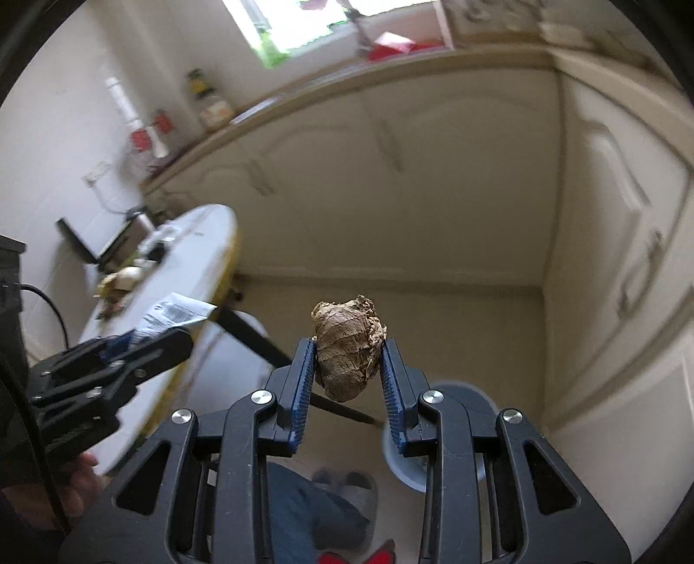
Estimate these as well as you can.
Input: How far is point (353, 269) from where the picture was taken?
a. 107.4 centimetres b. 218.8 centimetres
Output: a.
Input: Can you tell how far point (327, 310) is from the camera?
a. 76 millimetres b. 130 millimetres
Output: b.
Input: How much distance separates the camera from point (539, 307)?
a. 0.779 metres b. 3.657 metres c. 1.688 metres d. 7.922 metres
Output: a.
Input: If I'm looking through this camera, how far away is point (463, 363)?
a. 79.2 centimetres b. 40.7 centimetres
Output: a.
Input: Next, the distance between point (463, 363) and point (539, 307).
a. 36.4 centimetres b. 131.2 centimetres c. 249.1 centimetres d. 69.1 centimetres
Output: a.
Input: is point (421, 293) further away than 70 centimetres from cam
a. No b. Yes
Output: b.
